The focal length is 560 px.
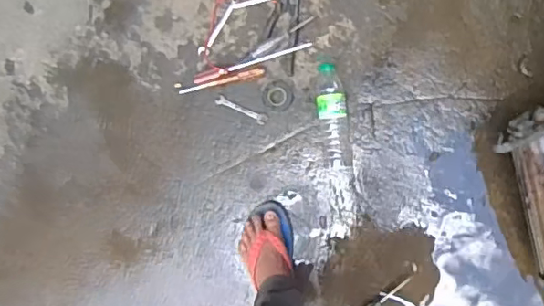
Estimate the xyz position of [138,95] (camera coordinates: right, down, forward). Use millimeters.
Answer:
(-294, -126, 1231)

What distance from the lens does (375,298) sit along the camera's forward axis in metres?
1.143

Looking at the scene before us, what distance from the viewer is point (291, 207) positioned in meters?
1.191

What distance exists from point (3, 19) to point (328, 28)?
738mm

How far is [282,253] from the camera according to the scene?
114.1cm

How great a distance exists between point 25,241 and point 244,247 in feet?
1.660

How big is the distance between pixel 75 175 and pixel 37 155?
0.338 feet

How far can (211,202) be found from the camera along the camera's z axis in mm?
1211

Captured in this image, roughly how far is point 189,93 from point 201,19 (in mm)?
164

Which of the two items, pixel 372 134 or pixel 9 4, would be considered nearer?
pixel 372 134

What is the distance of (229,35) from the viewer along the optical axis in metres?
1.213

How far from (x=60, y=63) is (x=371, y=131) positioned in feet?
2.326

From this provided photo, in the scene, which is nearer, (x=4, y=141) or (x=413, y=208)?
(x=413, y=208)

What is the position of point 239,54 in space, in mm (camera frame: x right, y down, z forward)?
(-69, -211, 1204)

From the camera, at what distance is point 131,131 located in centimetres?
123.7

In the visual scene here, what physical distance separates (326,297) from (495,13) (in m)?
0.664

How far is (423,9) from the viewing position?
115.3 centimetres

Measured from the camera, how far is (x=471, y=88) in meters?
1.137

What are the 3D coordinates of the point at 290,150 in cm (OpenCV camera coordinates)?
(3.9, -0.6, 119.0)

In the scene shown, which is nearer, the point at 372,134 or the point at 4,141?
the point at 372,134

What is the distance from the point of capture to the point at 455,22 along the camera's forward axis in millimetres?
1141
